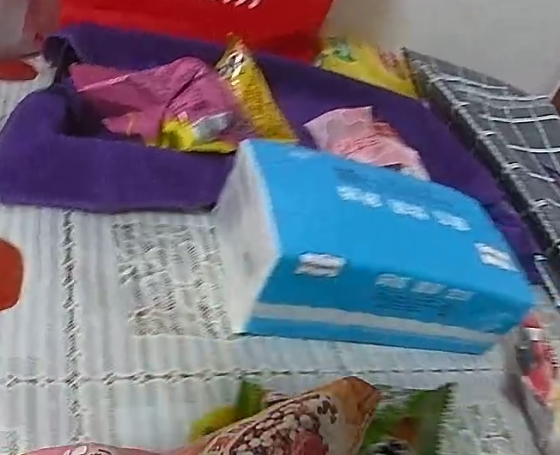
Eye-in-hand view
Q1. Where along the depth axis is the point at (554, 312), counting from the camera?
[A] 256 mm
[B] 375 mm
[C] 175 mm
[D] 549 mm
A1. [B] 375 mm

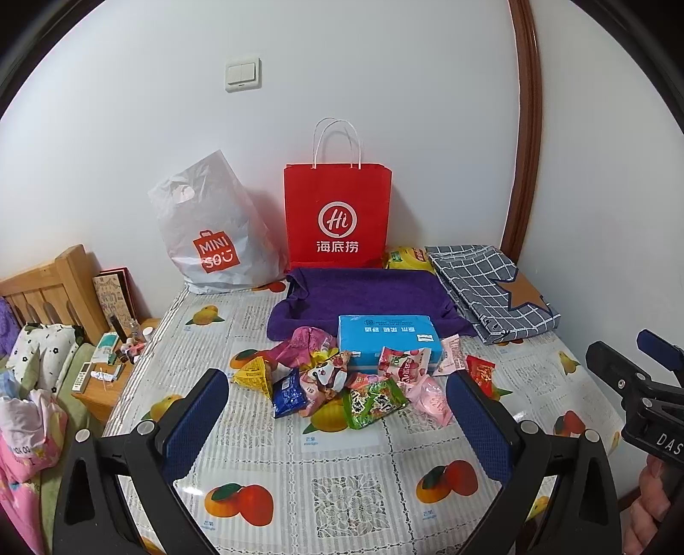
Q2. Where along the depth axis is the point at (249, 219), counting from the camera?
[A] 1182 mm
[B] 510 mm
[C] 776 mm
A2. [B] 510 mm

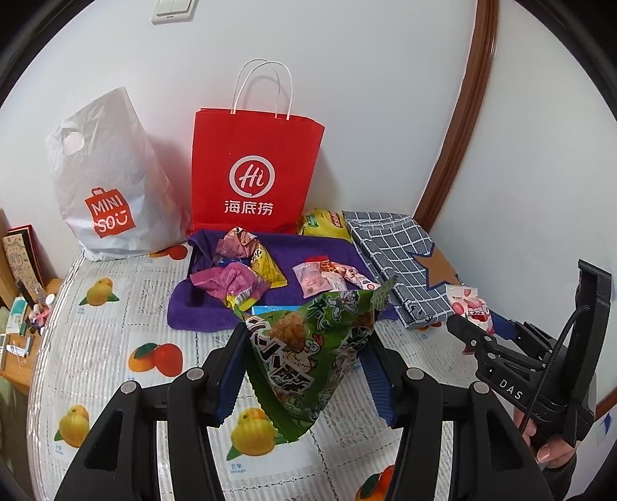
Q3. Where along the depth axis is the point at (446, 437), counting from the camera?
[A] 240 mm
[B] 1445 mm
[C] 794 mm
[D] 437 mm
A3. [A] 240 mm

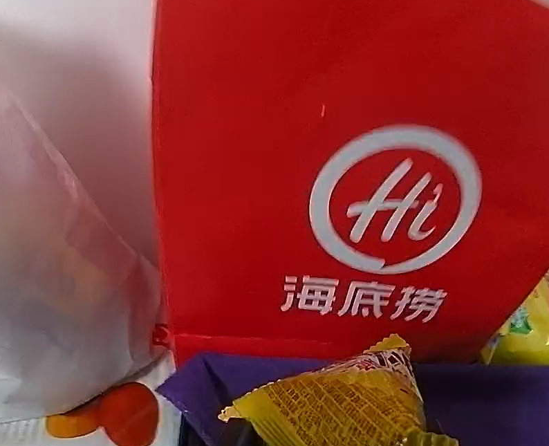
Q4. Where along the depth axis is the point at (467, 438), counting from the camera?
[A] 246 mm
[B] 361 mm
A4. [A] 246 mm

